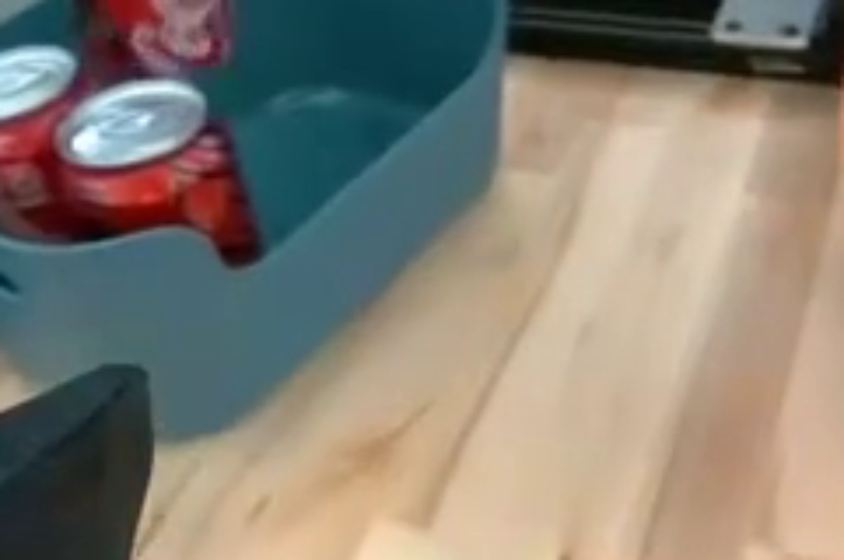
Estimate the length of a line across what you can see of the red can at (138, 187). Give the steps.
True size: about 5.8 cm
Edge pixels: (80, 207), (233, 156)
Size in pixels = sqrt((233 - 80)^2 + (207 - 156)^2) = 161 px
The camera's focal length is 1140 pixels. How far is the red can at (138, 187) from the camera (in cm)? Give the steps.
Depth = focal length * true size / size in pixels = 1140 * 5.8 / 161 = 41.1 cm
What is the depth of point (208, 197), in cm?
42.5
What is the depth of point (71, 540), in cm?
8.9
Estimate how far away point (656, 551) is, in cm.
40.1
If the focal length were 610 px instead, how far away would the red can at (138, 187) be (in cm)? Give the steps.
Depth = focal length * true size / size in pixels = 610 * 5.8 / 161 = 22.0 cm
